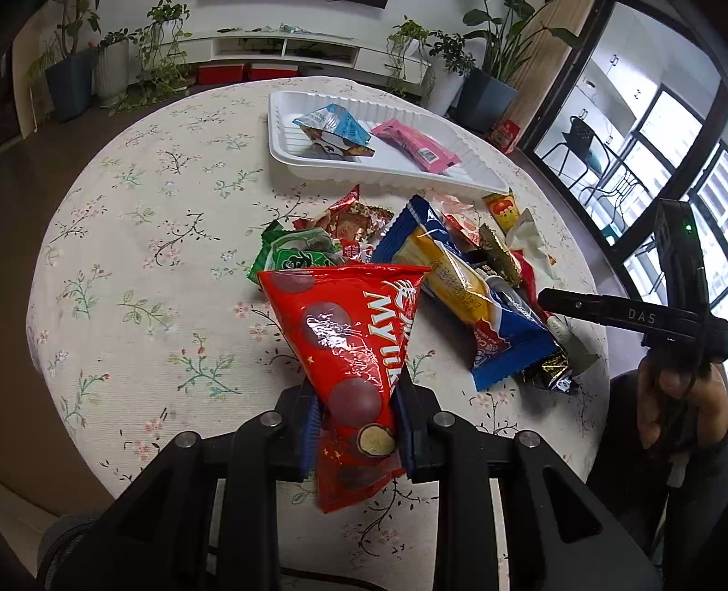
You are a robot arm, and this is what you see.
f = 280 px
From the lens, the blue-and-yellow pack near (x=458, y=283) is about 6.6 inches away.
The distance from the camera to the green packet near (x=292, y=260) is 6.3 inches.
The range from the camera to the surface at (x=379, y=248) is 7.8 inches.
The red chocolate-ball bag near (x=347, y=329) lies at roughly 3.7 inches from the camera.
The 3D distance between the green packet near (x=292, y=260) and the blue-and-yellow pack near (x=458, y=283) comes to 3.9 inches.
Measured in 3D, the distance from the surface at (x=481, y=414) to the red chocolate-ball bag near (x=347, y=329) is 4.9 inches.
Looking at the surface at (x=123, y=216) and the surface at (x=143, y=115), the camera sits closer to the surface at (x=123, y=216).
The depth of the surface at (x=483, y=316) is 6.3 inches.
